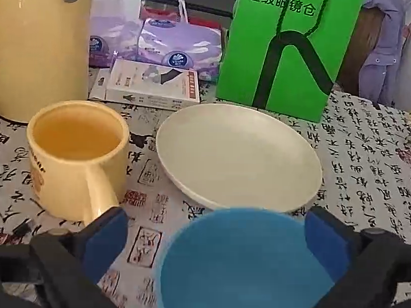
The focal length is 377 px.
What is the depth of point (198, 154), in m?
0.45
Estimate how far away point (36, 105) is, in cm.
40.6
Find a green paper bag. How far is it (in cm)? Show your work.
Position in the image: (295, 18)
Edge pixels: (234, 9), (349, 41)
Span in the image = √((349 - 234)² + (41 - 9)²) = 119 px
Real span ≈ 16.8 cm
Depth = focal length · real span / span in the image = 377 · 16.8 / 119 = 53.2 cm
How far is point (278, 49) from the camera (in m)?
0.52
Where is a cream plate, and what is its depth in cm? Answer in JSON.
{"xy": [239, 155], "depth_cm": 46.1}
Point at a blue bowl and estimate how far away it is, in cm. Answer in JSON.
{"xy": [245, 263], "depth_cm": 29.1}
